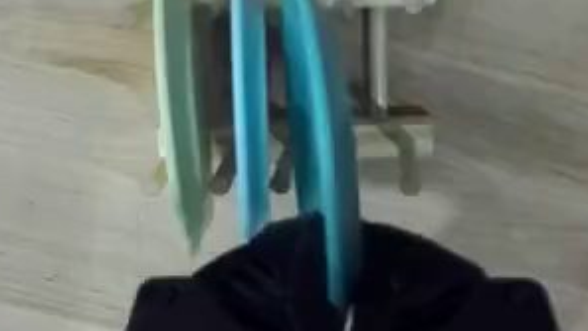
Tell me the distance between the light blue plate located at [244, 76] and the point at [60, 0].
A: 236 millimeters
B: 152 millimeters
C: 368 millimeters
B
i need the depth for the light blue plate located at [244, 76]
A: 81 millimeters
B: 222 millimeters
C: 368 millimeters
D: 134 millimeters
B
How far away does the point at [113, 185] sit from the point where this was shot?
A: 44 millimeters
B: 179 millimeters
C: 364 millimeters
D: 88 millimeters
C
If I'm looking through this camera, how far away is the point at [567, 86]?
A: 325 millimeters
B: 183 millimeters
A
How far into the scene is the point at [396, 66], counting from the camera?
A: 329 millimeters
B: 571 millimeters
A
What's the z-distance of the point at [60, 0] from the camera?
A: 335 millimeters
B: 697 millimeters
A
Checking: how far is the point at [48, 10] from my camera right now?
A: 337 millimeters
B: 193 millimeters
A
